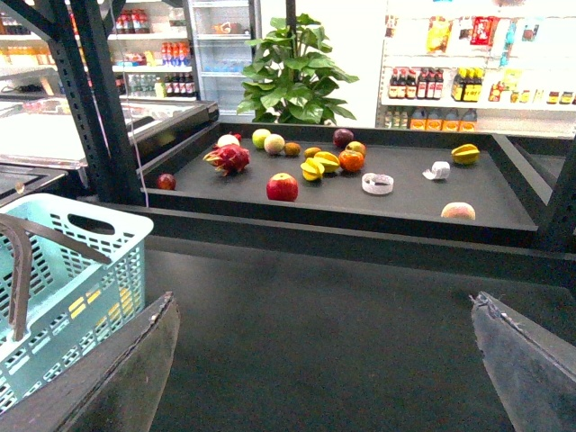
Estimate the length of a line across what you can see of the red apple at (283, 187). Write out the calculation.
Actual size ≈ 9.2 cm
Edge pixels: (266, 187), (297, 187)
Size in pixels = 297 − 266 = 31 px
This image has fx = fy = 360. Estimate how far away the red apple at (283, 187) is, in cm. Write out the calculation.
Distance = focal length × actual size / size in pixels = 360 × 9.2 / 31 = 106.8 cm
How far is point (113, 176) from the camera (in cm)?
98.7
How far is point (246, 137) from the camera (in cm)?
162.4
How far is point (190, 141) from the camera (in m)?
1.392
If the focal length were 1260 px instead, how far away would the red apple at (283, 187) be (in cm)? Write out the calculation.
Distance = focal length × actual size / size in pixels = 1260 × 9.2 / 31 = 373.9 cm
